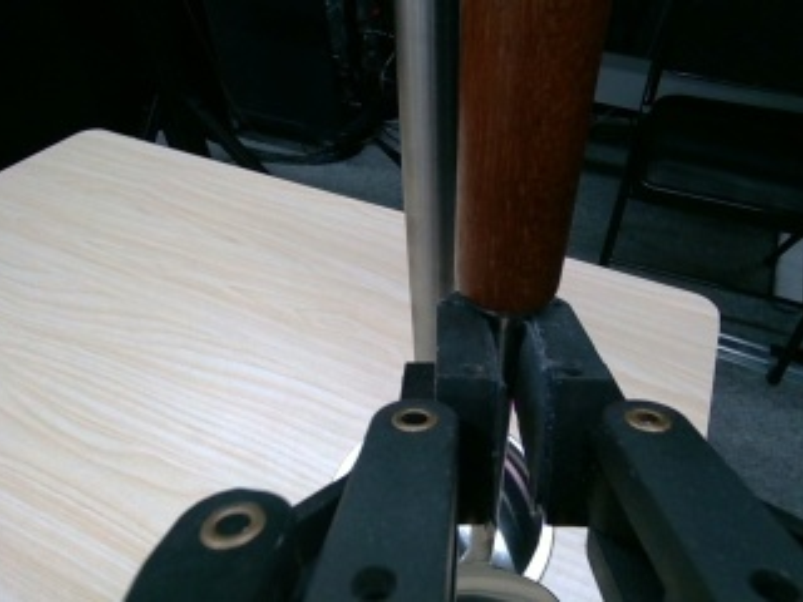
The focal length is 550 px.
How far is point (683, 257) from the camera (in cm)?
149.5
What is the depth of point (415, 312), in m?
0.218
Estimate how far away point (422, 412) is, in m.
0.073
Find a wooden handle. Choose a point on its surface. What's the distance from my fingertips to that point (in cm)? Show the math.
Where the fingertips would meet: pixel (493, 332), depth ≈ 11.2 cm
Wooden handle: pixel (530, 41), depth ≈ 7.0 cm
Ahead = object depth − fingertip depth = 7.0 − 11.2 = -4.2 cm
Right of the fingertips ≈ 0.1 cm
Down from the fingertips ≈ -4.0 cm
Distance = √(ahead² + right² + down²) = √((-4.2)² + 0.1² + (-4.0)²) = 5.8 cm
